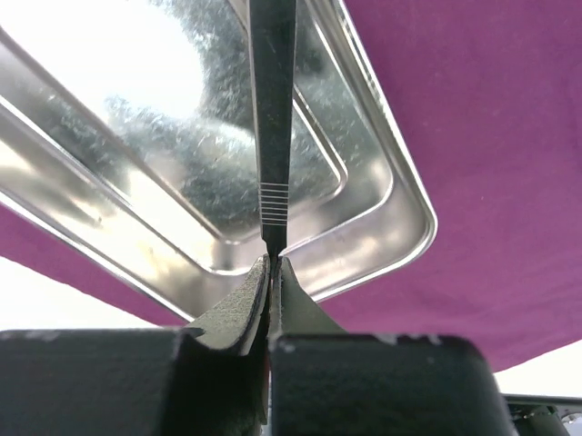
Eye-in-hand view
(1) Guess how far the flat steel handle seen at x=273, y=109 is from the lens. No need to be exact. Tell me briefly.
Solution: 8 cm, roughly.
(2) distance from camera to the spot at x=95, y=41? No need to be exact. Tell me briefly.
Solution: It's about 15 cm away.
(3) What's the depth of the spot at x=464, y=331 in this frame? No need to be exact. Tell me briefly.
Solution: Its depth is about 34 cm.
